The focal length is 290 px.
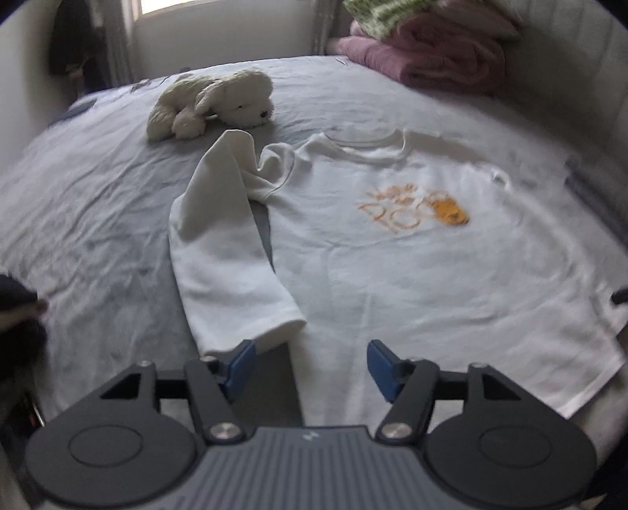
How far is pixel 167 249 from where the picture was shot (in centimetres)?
28.9

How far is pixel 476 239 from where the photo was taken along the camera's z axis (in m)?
0.302

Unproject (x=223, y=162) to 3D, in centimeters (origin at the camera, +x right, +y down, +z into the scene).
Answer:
(-10.4, -13.5, 32.2)

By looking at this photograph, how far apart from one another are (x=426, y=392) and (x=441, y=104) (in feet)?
2.815

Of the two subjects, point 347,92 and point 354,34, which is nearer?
point 347,92

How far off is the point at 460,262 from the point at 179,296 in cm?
27.9

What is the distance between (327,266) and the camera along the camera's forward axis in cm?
27.3

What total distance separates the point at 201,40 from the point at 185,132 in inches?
82.74

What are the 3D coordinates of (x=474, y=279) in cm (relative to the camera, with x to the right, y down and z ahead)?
(16.5, 0.4, 26.3)

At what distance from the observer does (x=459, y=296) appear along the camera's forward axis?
250 millimetres

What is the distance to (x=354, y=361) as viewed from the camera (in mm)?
213

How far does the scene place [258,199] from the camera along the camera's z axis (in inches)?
13.23

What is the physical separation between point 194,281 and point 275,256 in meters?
0.081

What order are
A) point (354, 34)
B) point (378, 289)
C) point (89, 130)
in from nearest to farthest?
point (378, 289) < point (89, 130) < point (354, 34)

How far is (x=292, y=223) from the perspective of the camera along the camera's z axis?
308mm

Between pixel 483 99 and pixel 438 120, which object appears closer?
pixel 438 120

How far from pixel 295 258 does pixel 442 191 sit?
233mm

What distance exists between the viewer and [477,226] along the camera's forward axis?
0.316 metres

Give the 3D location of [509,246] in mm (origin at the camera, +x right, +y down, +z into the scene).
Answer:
(240, -35, 294)

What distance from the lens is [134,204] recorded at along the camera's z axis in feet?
1.139

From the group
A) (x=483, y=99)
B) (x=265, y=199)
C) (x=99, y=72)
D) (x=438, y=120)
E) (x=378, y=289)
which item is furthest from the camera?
(x=99, y=72)

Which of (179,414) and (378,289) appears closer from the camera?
(179,414)

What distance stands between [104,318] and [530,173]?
72.4 cm
